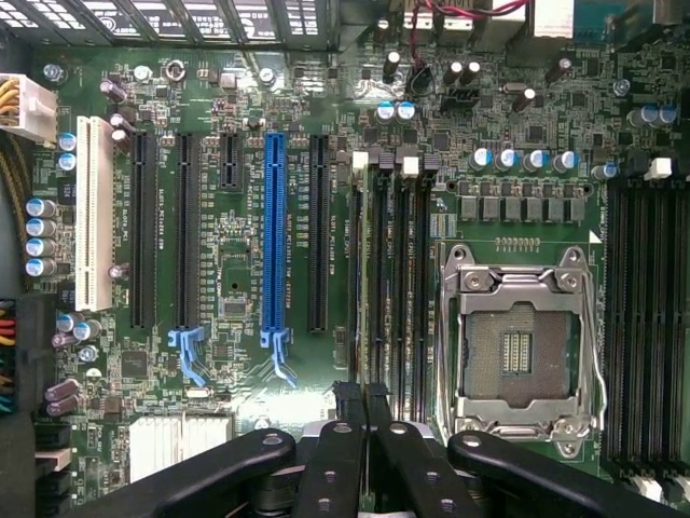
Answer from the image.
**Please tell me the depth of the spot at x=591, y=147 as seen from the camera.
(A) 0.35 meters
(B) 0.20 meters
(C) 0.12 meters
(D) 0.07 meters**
B

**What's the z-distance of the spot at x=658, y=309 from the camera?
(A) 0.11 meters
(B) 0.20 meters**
B

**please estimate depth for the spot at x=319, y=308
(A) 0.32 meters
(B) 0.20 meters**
B

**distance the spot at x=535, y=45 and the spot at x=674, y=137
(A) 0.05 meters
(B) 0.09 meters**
B

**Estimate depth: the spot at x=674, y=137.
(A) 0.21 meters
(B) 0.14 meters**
A

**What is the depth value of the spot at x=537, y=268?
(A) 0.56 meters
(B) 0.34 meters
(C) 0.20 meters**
C

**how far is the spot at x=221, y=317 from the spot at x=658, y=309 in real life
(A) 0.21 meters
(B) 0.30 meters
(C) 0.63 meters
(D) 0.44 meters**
A

